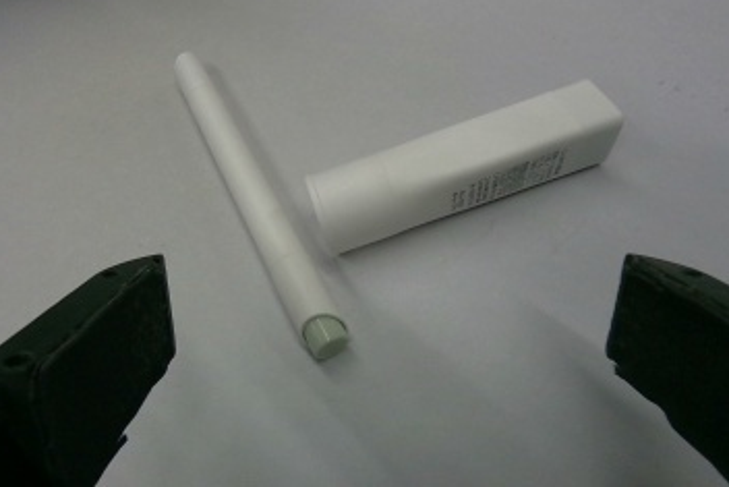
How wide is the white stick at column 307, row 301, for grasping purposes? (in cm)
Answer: 1.2 centimetres.
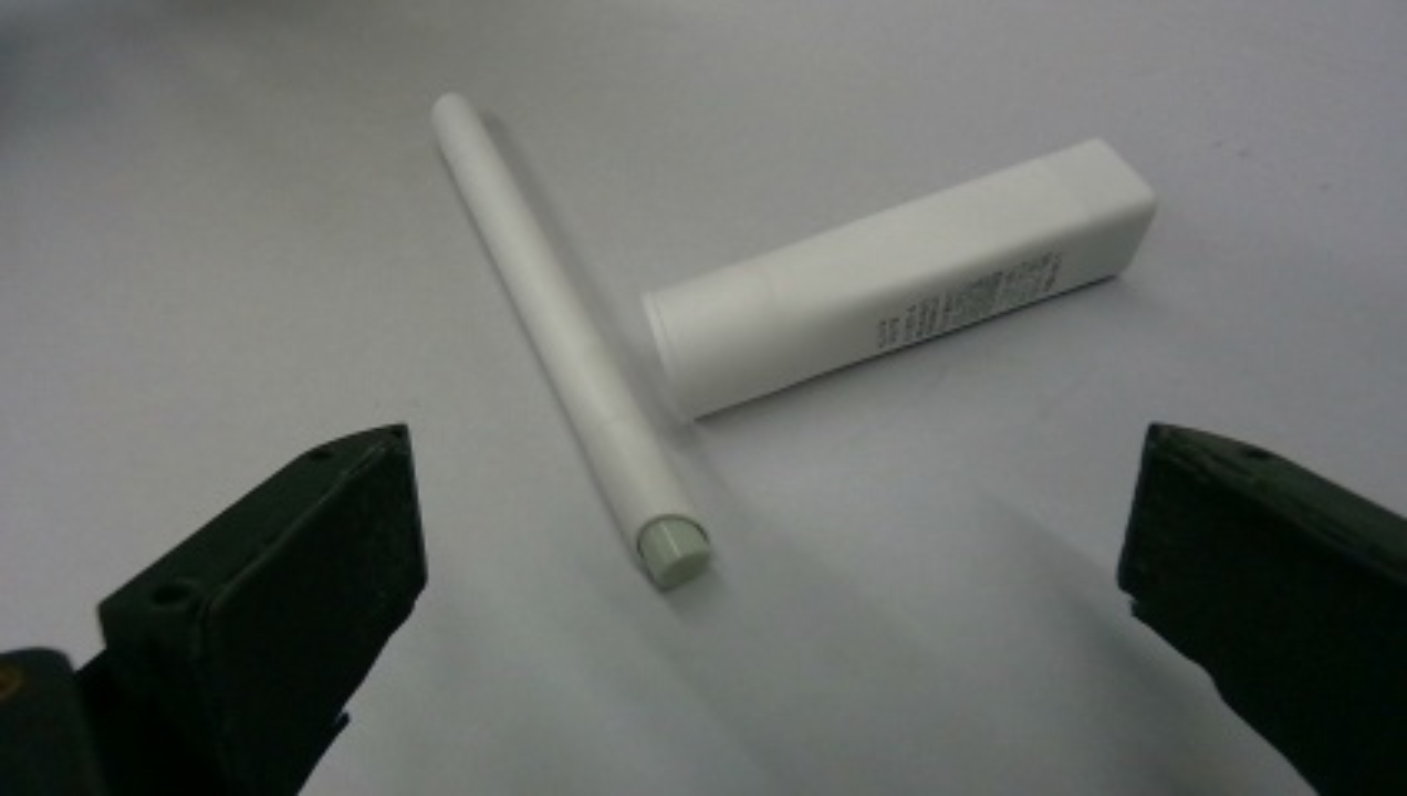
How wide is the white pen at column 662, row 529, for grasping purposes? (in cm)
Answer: 1.1 centimetres.
